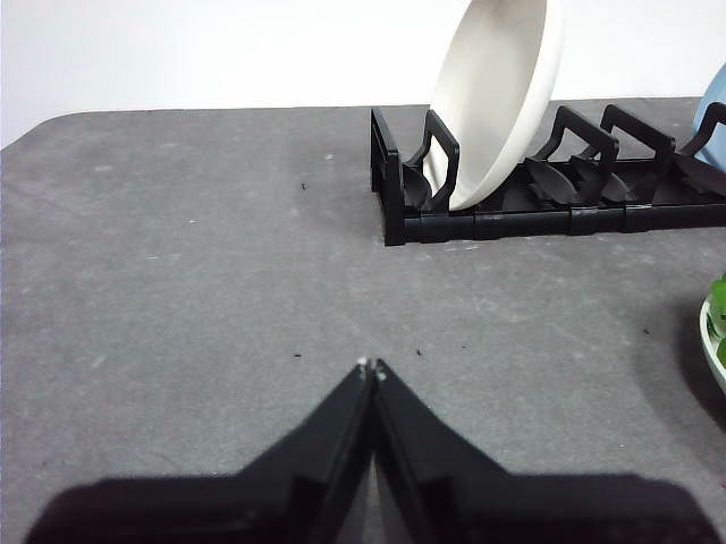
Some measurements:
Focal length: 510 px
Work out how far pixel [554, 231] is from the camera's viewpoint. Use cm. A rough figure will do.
43 centimetres
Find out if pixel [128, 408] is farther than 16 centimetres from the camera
yes
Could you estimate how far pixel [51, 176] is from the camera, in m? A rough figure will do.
0.53 metres
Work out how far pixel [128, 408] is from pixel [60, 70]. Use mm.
598 millimetres
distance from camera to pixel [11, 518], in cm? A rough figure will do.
22 centimetres
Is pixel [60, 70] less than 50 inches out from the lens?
yes
